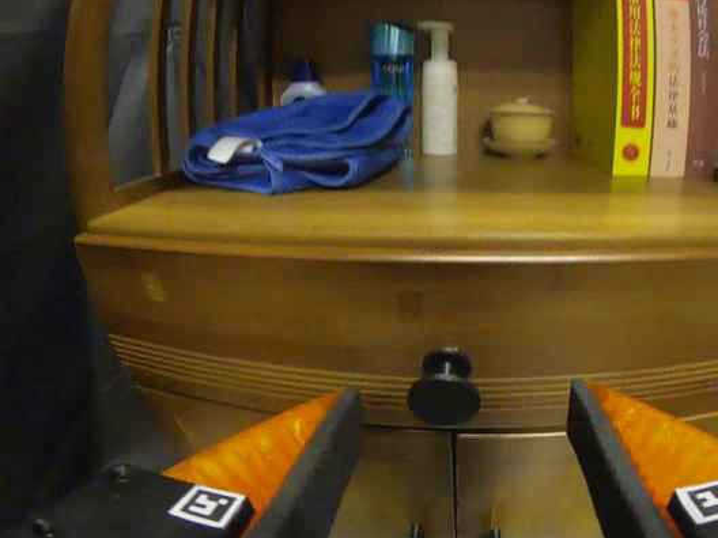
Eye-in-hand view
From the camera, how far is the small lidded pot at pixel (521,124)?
438 millimeters

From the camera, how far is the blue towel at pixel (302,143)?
349 millimeters

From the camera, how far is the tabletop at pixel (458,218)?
266 millimeters

